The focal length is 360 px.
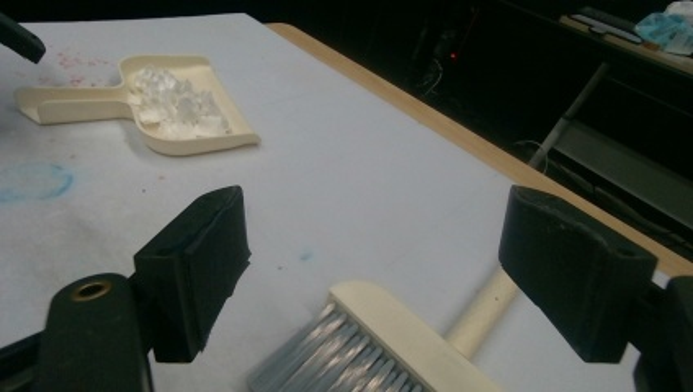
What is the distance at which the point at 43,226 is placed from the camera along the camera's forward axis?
23.6 centimetres

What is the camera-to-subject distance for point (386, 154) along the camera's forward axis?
39.5cm

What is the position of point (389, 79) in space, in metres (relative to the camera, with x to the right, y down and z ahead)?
(0.211, -0.557, 1.695)

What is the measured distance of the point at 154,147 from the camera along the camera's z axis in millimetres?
310

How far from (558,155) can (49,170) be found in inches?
68.89

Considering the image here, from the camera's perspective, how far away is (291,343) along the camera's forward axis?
214 mm

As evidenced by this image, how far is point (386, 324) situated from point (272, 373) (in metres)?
0.073

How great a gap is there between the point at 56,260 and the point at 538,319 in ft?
1.110

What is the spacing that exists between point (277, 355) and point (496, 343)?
15.2 cm

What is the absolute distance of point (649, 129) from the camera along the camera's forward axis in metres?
1.285

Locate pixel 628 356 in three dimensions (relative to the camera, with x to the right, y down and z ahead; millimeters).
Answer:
(213, 121, 266)

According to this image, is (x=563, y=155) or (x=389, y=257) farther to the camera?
(x=563, y=155)

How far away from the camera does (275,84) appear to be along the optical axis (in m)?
0.460

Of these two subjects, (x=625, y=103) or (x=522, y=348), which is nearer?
(x=522, y=348)

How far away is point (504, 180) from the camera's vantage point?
41.0 centimetres

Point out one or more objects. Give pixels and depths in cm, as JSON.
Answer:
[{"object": "cream brush", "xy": [384, 343], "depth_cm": 21.1}, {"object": "cream dustpan", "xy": [164, 105], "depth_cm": 33.9}]

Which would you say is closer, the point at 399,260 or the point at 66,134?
the point at 399,260

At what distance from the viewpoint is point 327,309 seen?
0.232 meters
